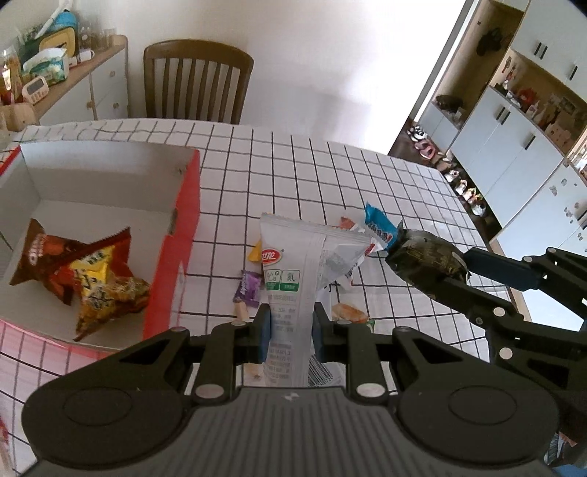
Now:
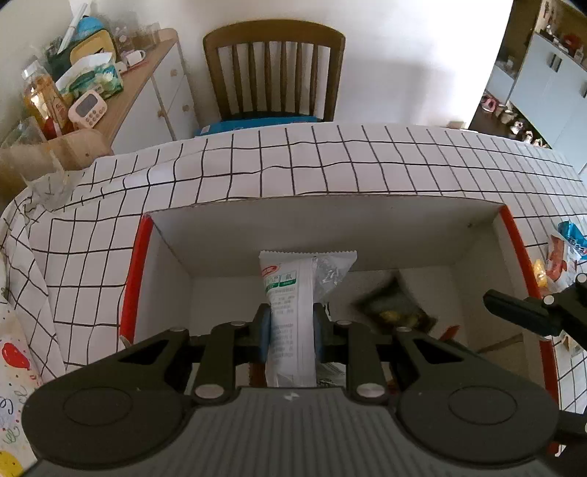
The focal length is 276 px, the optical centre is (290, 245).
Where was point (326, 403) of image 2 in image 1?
on the gripper
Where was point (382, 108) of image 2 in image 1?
[292, 132]
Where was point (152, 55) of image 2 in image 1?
[99, 56]
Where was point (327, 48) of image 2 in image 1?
[238, 70]
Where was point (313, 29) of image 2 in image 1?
[231, 53]
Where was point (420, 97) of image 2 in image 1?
[331, 126]
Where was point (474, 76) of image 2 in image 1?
[392, 110]
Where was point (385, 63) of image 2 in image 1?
[299, 89]
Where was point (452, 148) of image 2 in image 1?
[269, 143]
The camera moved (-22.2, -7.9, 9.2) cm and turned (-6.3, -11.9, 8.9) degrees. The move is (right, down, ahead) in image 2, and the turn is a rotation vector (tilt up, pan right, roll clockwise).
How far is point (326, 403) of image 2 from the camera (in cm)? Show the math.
In image 1: it moves with the camera, so can't triangulate
Depth by eye ≈ 5.5 cm
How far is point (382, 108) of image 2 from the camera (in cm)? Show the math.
In image 1: (292, 132)
Lens distortion: too large to triangulate
Depth by eye ≈ 97.5 cm
